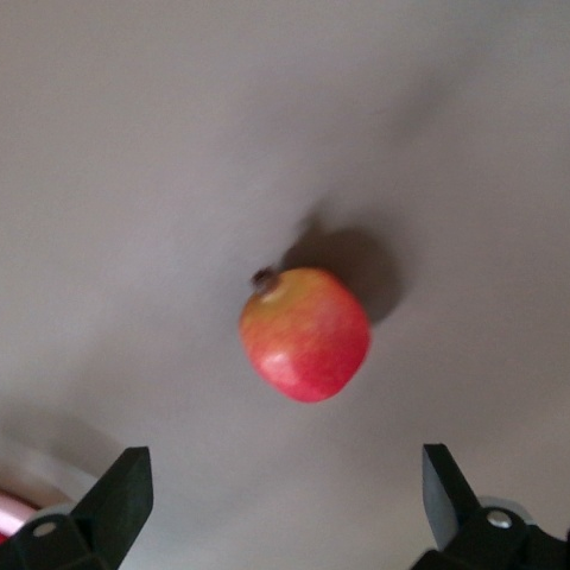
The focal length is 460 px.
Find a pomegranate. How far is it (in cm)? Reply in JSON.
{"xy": [305, 335], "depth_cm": 23.6}
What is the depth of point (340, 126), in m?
0.244
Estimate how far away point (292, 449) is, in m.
0.381
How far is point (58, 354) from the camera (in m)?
0.383
